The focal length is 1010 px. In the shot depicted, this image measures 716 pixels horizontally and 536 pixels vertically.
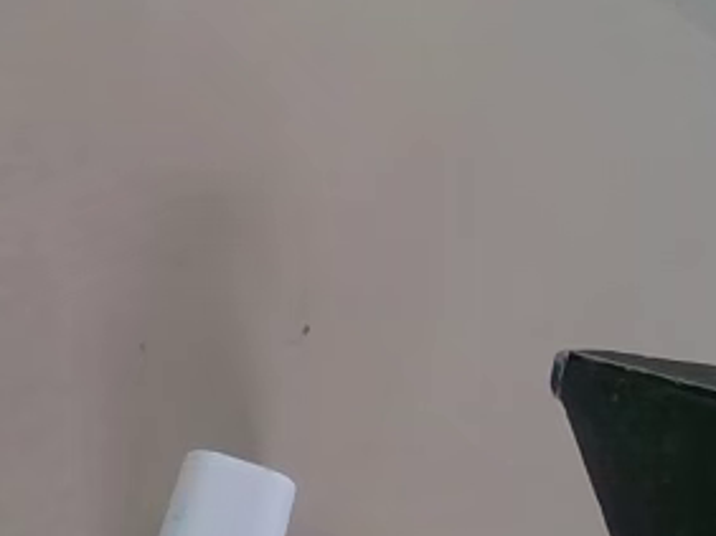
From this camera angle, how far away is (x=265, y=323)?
0.173 m

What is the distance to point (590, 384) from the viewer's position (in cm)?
10.3

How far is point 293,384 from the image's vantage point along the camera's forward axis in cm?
16.8

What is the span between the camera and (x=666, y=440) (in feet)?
0.293
